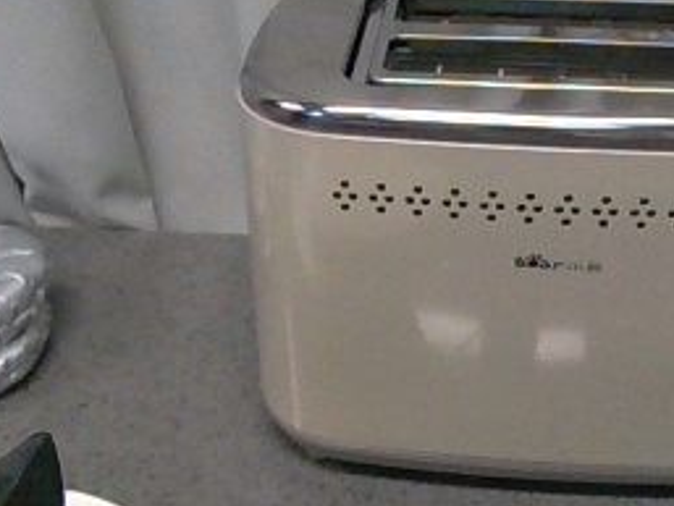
The depth of pixel <541, 24> is 44 centimetres.
The distance from the camera to pixel <177, 289> is 60 centimetres.
From the look of it, pixel <496, 287> is 40 centimetres from the camera.
